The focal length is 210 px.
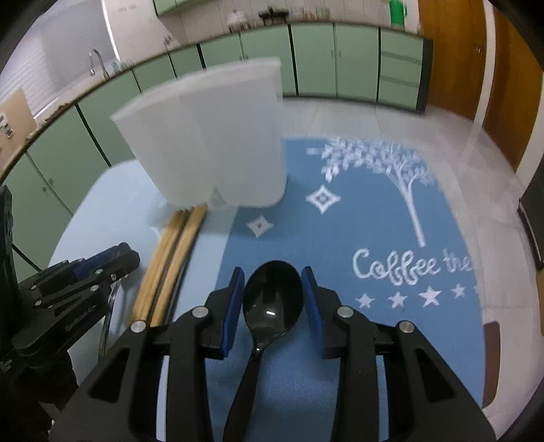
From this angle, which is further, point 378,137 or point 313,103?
point 313,103

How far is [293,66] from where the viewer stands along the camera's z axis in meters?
1.449

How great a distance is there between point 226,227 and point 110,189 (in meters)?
0.265

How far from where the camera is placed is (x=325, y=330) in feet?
0.230

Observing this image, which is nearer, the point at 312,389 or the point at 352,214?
the point at 312,389

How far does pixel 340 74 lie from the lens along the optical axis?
1.378 m

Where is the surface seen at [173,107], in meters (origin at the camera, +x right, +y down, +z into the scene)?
(-0.070, -0.081, 0.119)

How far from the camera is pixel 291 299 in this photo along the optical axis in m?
0.110

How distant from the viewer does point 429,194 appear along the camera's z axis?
17.7 centimetres

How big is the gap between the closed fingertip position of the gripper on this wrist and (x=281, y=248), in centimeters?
4.2

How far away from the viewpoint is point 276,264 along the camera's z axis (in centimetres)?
11.9

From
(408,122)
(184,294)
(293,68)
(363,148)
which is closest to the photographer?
(184,294)

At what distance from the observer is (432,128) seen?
1217mm

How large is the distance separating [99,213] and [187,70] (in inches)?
76.10

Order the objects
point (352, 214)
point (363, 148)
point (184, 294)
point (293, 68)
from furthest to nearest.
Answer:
1. point (293, 68)
2. point (363, 148)
3. point (352, 214)
4. point (184, 294)

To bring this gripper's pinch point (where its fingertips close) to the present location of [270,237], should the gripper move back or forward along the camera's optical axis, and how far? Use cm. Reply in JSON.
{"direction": "forward", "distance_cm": 4.6}

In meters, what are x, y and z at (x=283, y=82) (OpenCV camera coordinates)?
(0.095, -1.290, 1.614)

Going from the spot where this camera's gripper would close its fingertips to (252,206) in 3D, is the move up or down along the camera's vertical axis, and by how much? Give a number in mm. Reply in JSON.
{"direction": "up", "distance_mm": 51}

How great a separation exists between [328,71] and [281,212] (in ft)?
5.954

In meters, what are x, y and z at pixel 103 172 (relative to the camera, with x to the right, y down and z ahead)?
(-1.147, -0.338, 1.035)

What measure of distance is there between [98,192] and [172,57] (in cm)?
176.3

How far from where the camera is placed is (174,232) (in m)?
0.189

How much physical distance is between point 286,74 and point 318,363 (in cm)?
201.6

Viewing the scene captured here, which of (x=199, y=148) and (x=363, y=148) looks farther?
(x=363, y=148)

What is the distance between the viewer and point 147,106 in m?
0.116

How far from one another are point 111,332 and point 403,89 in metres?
2.081

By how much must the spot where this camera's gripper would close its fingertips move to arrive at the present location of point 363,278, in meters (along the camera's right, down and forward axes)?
(0.067, 0.005, 0.011)
